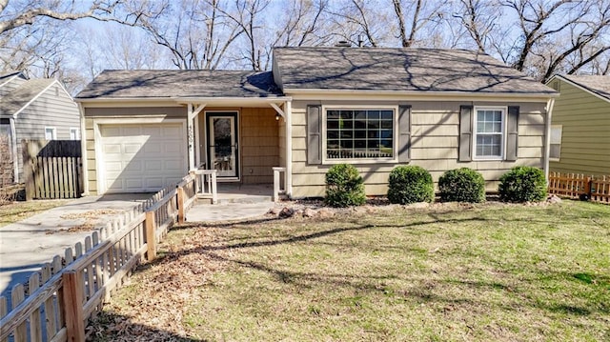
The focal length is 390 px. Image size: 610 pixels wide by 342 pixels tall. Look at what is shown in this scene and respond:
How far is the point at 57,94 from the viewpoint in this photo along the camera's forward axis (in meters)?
17.6

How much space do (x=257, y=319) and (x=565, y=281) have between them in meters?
3.49

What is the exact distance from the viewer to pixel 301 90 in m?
9.05

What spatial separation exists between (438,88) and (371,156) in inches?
95.1

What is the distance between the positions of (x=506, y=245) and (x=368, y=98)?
16.0ft

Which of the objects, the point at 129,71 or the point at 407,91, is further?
the point at 129,71

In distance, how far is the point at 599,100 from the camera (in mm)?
12664

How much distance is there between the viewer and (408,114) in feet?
31.8

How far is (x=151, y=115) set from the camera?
1031cm

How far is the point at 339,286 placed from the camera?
4293 millimetres

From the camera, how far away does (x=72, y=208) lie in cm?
899

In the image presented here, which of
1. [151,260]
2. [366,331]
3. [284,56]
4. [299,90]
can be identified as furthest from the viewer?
[284,56]

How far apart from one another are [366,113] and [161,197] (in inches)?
213

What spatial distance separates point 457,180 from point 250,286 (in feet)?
21.2

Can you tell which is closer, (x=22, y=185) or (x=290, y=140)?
(x=290, y=140)

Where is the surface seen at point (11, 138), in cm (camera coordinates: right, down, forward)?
(-1062, -117, 1420)

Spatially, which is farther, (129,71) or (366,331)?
(129,71)

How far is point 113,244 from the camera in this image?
4.01 metres

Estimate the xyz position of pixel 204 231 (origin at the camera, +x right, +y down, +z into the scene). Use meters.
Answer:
(-1.69, 1.02, 6.57)

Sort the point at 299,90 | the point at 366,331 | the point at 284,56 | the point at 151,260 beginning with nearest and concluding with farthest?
the point at 366,331
the point at 151,260
the point at 299,90
the point at 284,56

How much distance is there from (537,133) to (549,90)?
1114 mm

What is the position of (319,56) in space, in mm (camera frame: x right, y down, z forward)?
(431, -3336, 11430)

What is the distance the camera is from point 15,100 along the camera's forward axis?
15.2 metres
